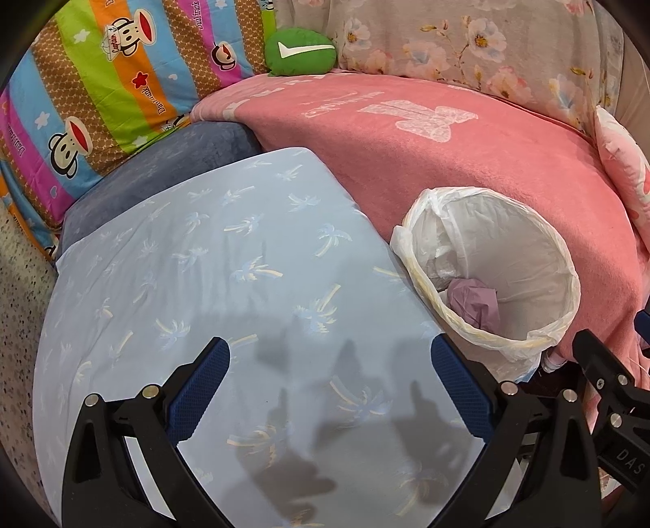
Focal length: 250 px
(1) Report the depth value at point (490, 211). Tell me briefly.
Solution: I'd say 322 millimetres.
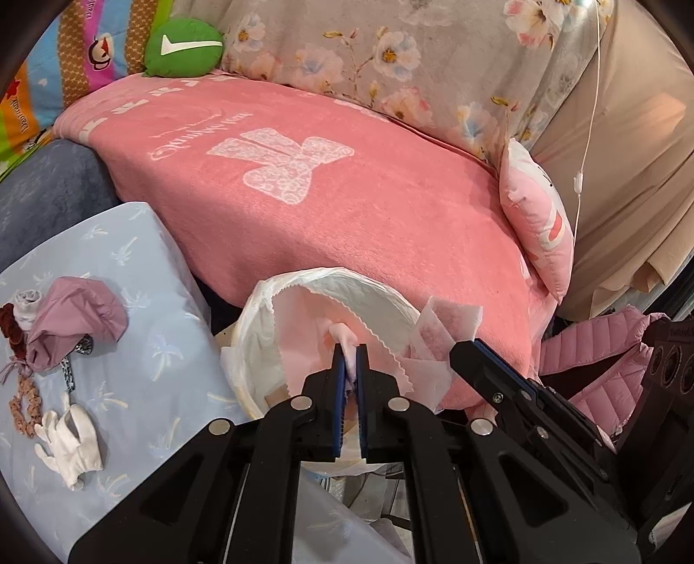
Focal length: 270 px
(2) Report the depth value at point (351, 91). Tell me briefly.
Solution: I'd say 757 millimetres.
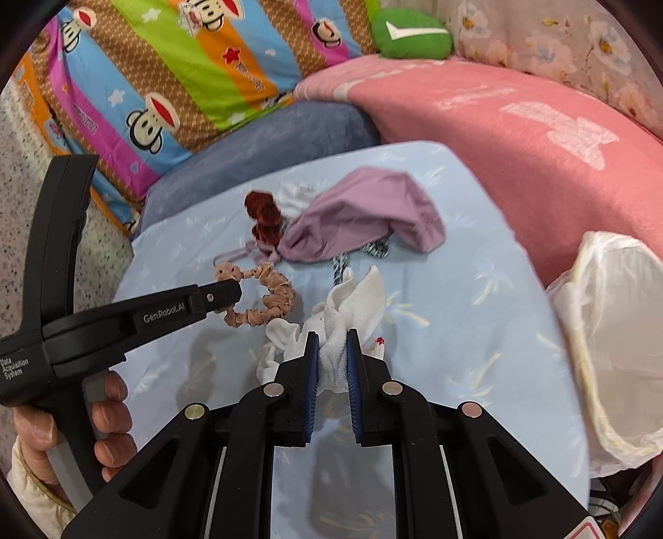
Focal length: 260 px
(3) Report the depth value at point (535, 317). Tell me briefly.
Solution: I'd say 165 millimetres.
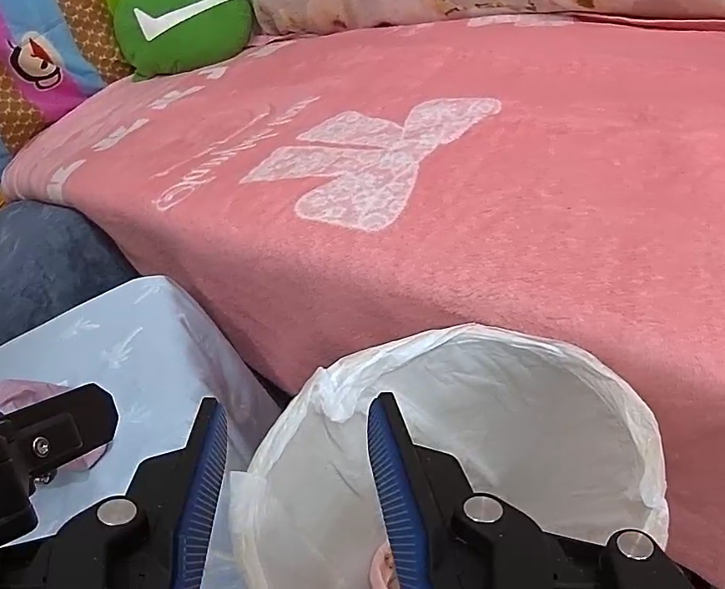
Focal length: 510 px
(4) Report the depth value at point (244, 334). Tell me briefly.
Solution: I'd say 592 millimetres.
